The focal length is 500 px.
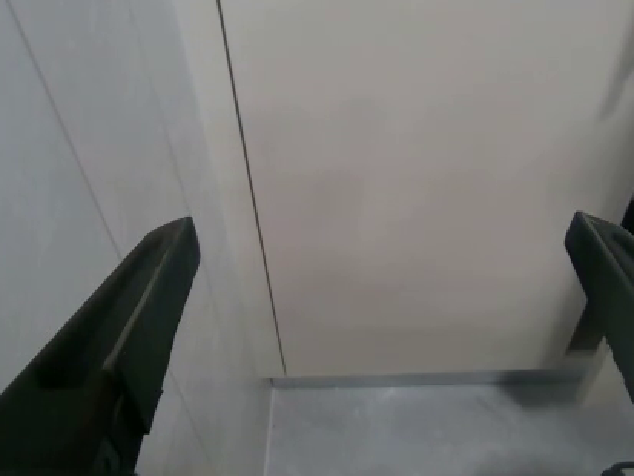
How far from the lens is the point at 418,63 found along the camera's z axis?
41.3 cm

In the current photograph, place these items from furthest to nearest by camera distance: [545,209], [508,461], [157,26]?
[508,461] → [545,209] → [157,26]

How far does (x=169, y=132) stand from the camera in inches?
13.95

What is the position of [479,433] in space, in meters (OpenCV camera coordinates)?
(0.250, 0.301, 0.742)

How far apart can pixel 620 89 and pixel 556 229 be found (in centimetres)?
16.1

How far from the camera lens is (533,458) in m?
0.71

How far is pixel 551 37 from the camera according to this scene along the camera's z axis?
396 millimetres

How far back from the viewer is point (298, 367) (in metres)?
0.70

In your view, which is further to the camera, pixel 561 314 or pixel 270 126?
pixel 561 314

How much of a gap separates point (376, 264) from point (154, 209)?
300mm

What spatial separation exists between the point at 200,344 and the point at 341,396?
1.411 ft

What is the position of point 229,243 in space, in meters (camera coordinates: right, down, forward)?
(-0.093, 0.006, 0.540)

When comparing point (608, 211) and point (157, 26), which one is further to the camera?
point (608, 211)

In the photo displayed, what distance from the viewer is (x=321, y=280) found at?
0.58m

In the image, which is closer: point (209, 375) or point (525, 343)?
point (209, 375)

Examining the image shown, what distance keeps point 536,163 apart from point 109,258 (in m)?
0.39

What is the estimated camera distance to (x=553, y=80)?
41.9 centimetres

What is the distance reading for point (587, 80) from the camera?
417 millimetres

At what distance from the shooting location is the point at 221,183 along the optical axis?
49.3cm

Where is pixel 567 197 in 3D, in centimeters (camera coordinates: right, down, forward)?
(25.7, -4.2, 49.9)

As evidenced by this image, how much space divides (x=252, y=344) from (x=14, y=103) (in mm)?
503

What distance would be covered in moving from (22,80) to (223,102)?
0.25 metres

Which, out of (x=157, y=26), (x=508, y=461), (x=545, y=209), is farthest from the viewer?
(x=508, y=461)
